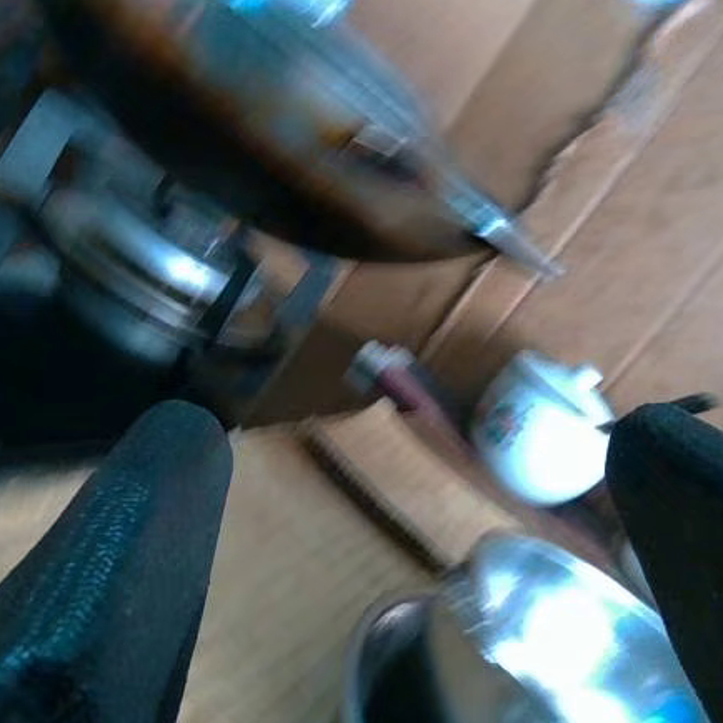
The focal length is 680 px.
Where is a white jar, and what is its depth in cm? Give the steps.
Pixel: (550, 423)
Endpoints: (524, 502), (559, 361)
Size in pixels = √((559 - 524)² + (502 - 361)²) = 145 px
Physical size ≈ 11.7 cm
Depth = focal length · physical size / size in pixels = 680 · 11.7 / 145 = 54.9 cm
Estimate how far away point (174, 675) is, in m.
0.07
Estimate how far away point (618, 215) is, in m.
0.60
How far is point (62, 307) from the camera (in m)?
0.32
